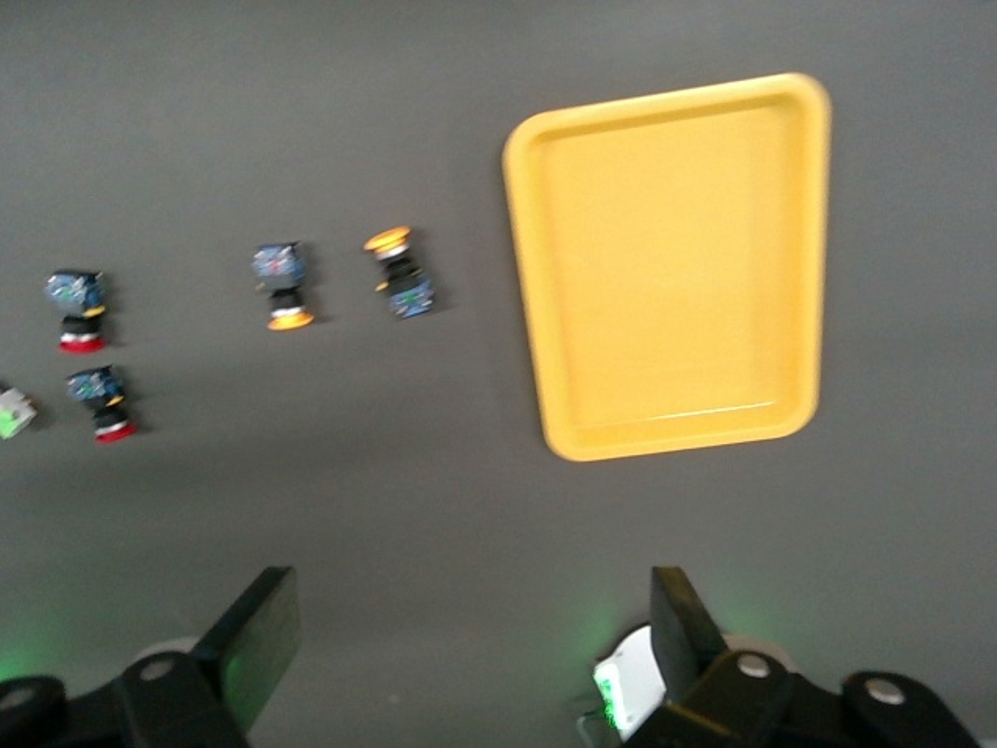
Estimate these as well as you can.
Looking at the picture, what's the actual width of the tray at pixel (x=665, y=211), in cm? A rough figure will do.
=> 27 cm
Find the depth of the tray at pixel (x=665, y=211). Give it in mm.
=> 544 mm
